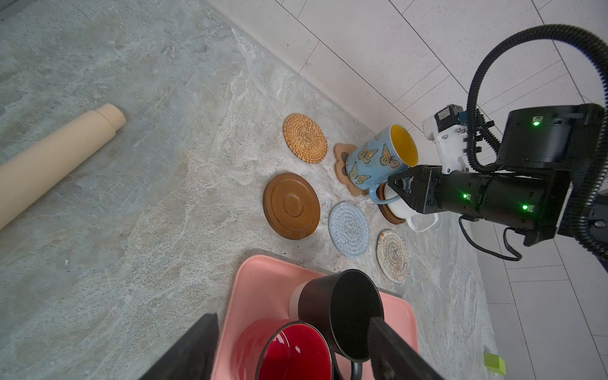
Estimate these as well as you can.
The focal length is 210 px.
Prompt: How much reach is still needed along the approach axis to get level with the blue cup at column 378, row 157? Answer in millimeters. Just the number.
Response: 327

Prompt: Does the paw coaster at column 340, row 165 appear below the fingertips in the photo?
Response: no

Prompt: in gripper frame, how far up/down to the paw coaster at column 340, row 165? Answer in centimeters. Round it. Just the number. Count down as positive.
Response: 5

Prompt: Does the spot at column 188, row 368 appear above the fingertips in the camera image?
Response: no

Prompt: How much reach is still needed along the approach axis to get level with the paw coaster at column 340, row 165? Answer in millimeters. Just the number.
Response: 389

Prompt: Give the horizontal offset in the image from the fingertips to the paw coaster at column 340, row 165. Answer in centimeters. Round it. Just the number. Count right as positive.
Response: 11

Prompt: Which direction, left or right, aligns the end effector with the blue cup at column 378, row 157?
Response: right

